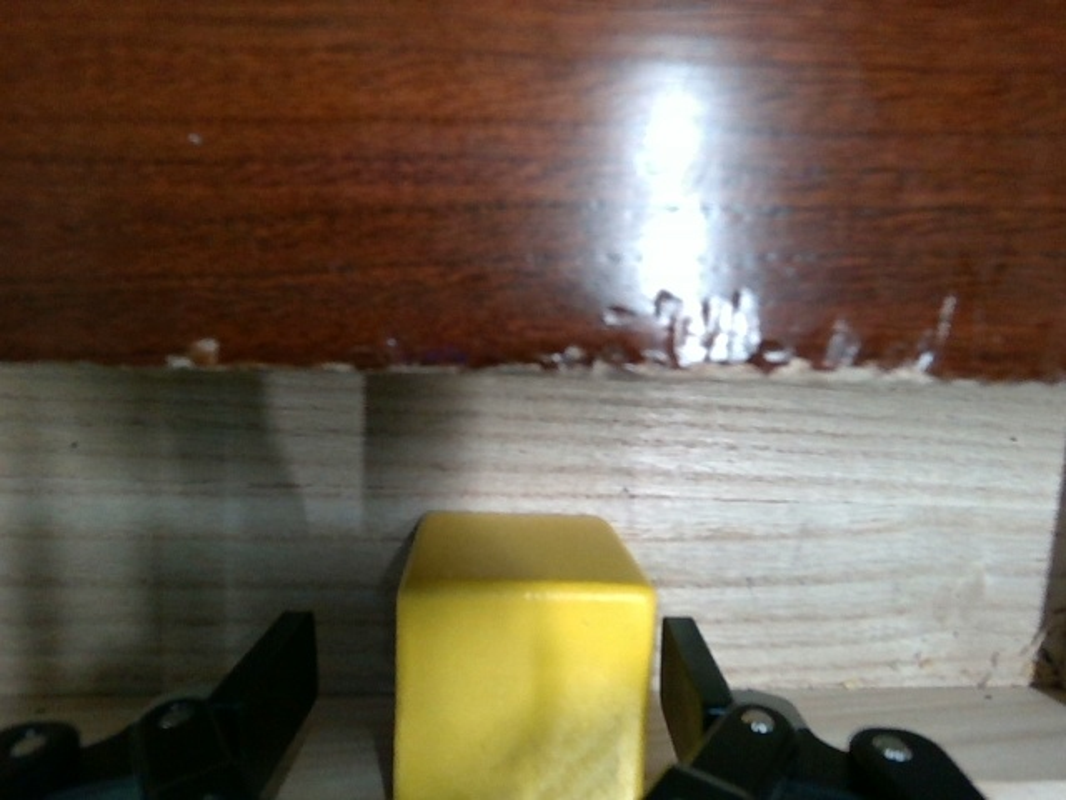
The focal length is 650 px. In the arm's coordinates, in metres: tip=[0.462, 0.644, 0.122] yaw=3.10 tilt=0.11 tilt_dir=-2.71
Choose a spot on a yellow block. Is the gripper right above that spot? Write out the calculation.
Yellow block: pixel (527, 612)
Spot straight below the gripper: (494, 637)
Error right in the image ≈ 0.005 m
Error up in the image ≈ 0.022 m
Image right, in the arm's axes = (cos(yaw), sin(yaw)) = (cos(3.10), sin(3.10)) = (-0.999, 0.042)
Image up, in the arm's axes = (-sin(yaw), cos(yaw)) = (-0.042, -0.999)
Move = error right × image right + error up × image up = 0.005 × (-0.999, 0.042) + 0.022 × (-0.042, -0.999) = (-0.006, -0.022) m
New position = tip + move = (0.462, 0.644) + (-0.006, -0.022) = (0.456, 0.622) m
Distance to move = √((-0.006)² + (-0.022)²) = 0.023 m
Lined up (within 0.02 m)? 0.023 ≥ 0.02, so no
